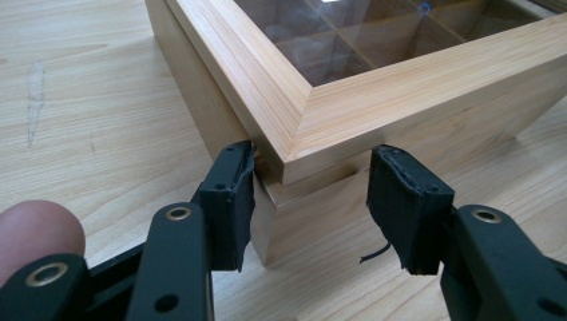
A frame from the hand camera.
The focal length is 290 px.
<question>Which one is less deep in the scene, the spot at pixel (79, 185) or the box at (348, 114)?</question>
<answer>The box at (348, 114), it seems.</answer>
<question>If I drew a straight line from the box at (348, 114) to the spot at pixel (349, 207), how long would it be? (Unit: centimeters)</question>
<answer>I'd say 6.8 cm.</answer>
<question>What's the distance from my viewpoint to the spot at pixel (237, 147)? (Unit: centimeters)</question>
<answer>About 9.3 cm from the camera.</answer>
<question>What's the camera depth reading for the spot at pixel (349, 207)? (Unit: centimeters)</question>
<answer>Roughly 14.6 cm.</answer>
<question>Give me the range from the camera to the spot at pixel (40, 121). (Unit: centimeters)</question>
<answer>Maybe 19.4 cm.</answer>
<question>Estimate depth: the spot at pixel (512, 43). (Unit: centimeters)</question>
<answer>About 13.6 cm from the camera.</answer>
